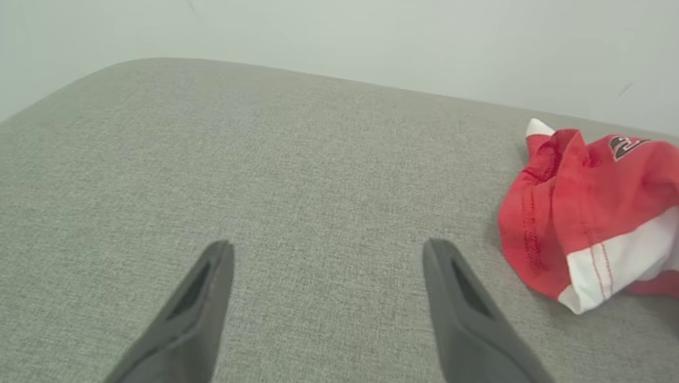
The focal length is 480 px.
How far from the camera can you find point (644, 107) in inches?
25.33

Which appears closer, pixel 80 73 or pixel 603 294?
pixel 603 294

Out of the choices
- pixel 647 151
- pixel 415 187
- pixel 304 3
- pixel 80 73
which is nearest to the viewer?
pixel 647 151

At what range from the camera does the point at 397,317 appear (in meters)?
0.221

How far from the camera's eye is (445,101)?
0.463 m

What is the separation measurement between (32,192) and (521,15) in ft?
1.862

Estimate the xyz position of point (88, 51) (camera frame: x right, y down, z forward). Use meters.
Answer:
(-0.364, -0.202, 0.687)

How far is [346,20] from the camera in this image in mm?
633

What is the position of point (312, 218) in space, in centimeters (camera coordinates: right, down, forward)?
(-1.6, 1.5, 27.0)

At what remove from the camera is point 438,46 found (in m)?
0.636

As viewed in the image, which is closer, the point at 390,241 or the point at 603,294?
the point at 603,294

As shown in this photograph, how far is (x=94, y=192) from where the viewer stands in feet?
0.903

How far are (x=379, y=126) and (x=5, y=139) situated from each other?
0.276 m

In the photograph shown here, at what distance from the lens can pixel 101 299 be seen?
8.38 inches

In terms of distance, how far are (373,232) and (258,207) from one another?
0.222 feet

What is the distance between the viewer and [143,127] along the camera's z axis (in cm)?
35.0

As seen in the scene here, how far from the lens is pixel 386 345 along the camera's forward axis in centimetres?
20.8

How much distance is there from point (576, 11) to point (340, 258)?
20.39 inches

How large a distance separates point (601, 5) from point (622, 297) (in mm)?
475

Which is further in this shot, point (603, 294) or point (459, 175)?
point (459, 175)

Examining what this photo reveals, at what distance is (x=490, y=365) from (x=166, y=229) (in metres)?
0.214

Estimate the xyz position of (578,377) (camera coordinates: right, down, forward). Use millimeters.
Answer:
(105, 82, 204)

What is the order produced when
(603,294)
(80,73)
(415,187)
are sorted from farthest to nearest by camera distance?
(80,73)
(415,187)
(603,294)
